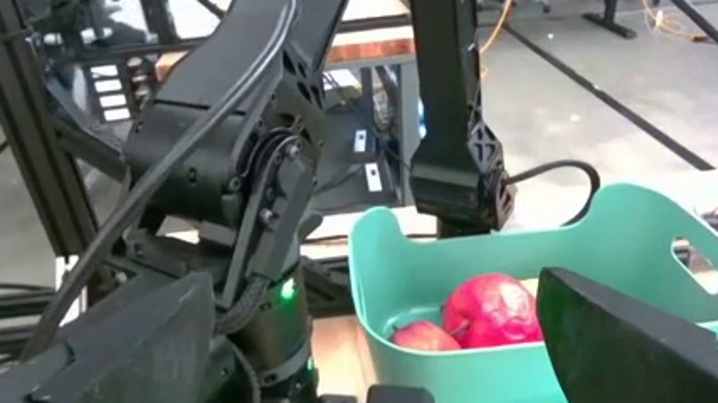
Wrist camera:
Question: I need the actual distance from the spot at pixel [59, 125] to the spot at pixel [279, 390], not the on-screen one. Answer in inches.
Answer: Estimated: 11.5 inches.

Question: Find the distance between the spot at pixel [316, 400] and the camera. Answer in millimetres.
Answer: Depth: 302 millimetres.

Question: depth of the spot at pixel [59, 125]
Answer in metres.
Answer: Approximately 0.417 metres.

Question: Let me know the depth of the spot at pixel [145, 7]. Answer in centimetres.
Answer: That's 145.7 centimetres.

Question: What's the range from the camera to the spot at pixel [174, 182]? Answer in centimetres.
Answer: Estimated at 21.0 centimetres.

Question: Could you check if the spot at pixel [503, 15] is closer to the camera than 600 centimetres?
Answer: Yes

